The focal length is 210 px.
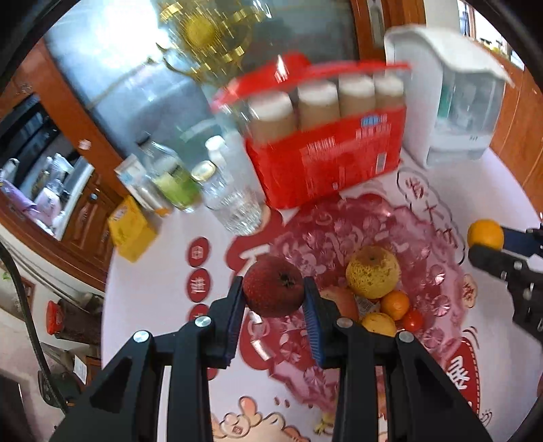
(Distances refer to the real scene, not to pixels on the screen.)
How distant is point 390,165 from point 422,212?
0.110 m

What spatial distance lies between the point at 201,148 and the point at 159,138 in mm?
111

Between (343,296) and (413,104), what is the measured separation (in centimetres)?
36.5

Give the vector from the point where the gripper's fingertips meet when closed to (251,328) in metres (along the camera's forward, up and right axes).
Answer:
(0.156, -0.112, -0.027)

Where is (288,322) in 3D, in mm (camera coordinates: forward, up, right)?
(246, -117, 23)

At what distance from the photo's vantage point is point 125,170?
40.2 cm

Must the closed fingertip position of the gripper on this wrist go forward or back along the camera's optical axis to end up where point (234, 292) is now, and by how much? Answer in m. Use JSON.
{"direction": "back", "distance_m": 0.030}

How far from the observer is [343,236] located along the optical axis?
11.47 inches

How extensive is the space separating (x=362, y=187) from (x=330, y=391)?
341mm

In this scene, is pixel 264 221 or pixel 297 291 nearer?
pixel 297 291

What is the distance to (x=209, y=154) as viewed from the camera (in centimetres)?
40.7

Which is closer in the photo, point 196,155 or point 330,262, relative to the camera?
point 330,262

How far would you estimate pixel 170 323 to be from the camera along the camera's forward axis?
31.9cm

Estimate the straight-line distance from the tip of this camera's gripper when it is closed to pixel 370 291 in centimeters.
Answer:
16.0

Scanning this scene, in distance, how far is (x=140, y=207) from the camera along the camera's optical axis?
1.613 feet

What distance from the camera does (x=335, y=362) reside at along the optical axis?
0.211 ft

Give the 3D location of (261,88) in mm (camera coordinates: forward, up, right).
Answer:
(215, 175, -10)

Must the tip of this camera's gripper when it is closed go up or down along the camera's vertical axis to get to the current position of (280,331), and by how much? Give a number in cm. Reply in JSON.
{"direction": "down", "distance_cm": 8.9}

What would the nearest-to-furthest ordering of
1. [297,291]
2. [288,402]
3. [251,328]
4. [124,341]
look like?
[297,291]
[288,402]
[251,328]
[124,341]

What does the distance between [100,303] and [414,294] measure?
5.421 ft

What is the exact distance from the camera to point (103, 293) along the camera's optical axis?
993 millimetres

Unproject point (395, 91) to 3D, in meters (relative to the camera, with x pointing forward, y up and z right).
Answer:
(0.228, 0.217, 0.197)

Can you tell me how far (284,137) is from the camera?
24.9 centimetres

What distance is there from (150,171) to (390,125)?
17.61 inches

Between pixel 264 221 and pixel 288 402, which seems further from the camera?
pixel 264 221

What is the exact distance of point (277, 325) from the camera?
0.239 m

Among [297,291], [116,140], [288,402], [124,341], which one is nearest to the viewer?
[297,291]
